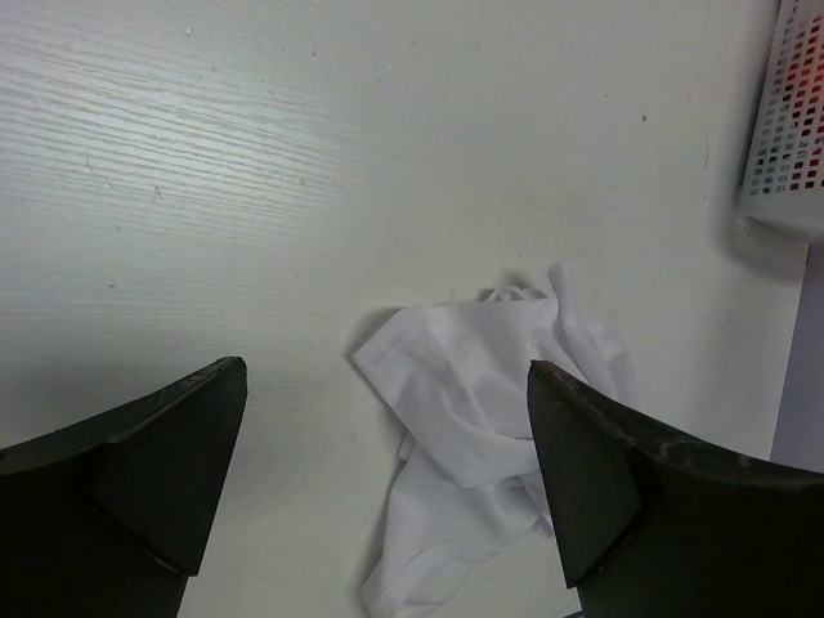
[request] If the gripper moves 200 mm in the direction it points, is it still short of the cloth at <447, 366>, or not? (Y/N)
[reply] N
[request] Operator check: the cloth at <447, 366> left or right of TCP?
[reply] right
